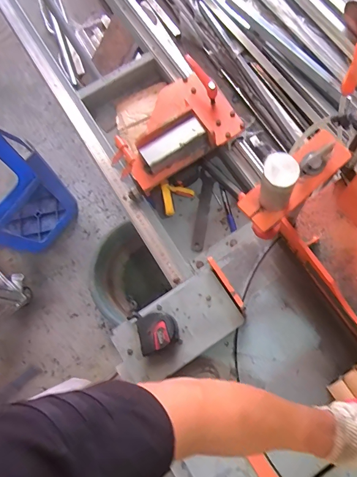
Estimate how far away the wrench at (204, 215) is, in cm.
81.3
